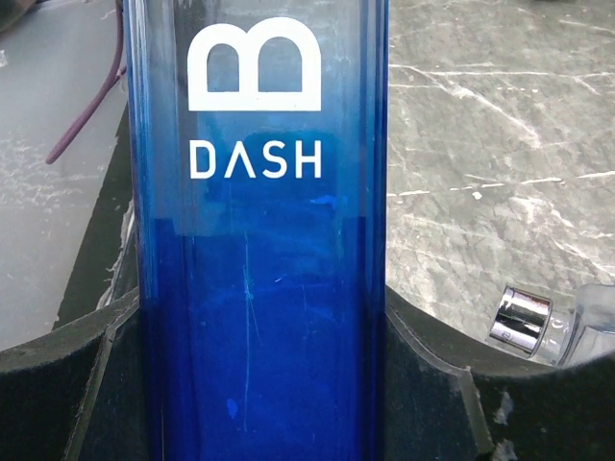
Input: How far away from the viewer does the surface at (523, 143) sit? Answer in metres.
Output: 0.362 m
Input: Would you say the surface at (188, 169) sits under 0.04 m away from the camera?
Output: no
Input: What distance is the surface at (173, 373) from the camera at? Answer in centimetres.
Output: 9.6 cm
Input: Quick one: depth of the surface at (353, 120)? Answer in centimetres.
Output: 9.4 cm
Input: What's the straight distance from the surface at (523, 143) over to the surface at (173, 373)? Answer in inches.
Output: 14.1 in
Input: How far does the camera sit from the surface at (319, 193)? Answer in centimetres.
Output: 9.4 cm
